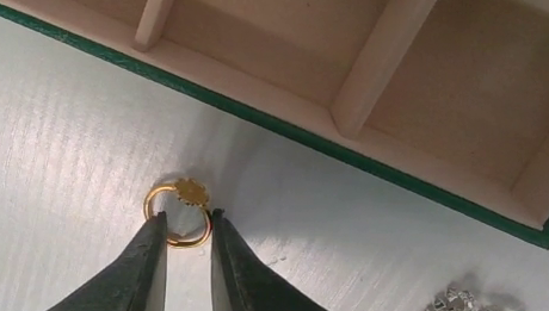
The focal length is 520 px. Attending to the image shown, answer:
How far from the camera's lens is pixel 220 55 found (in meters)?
0.13

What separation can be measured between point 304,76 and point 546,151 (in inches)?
2.26

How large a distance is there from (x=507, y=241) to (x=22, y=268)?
14.7cm

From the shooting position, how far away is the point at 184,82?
11.2 centimetres

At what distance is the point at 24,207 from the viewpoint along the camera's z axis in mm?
153

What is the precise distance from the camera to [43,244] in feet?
0.52

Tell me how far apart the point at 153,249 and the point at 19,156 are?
0.212ft

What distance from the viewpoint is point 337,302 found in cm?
15.8

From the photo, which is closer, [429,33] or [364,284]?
[429,33]

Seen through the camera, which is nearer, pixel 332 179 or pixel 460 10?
pixel 460 10

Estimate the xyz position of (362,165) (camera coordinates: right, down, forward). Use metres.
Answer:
(0.019, 0.002, 0.117)

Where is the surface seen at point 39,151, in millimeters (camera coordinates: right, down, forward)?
(-70, -1, 145)

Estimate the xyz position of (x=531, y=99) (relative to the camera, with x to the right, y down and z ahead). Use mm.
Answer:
(58, -13, 129)

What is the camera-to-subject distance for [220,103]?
11.3cm

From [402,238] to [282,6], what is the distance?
0.236ft

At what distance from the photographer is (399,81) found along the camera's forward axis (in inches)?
5.07

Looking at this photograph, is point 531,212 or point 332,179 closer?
point 531,212

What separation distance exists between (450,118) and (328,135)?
33mm

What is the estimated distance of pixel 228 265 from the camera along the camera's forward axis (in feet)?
0.34

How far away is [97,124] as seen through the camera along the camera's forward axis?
0.463 feet

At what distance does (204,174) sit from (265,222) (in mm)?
22
